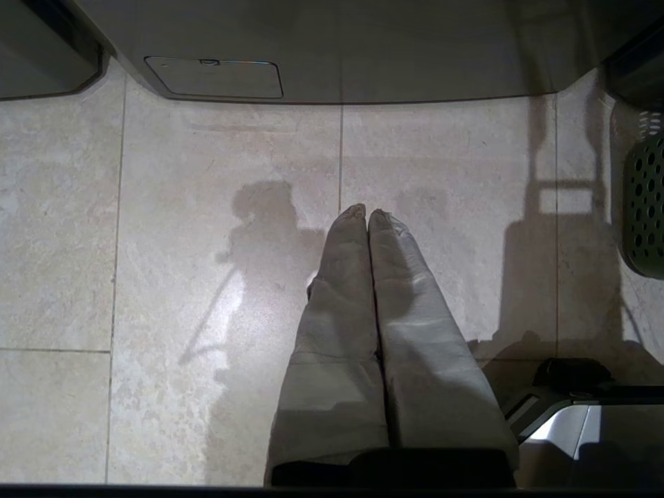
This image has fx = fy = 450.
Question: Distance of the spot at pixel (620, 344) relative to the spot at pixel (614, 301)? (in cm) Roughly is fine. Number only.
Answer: 7

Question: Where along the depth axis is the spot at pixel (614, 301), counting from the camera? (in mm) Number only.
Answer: 683

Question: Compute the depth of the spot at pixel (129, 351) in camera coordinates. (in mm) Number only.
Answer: 669

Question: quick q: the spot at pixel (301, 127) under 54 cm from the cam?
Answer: no

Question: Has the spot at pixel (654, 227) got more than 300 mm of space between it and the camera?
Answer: yes

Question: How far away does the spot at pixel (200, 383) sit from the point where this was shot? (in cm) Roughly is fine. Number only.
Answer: 67

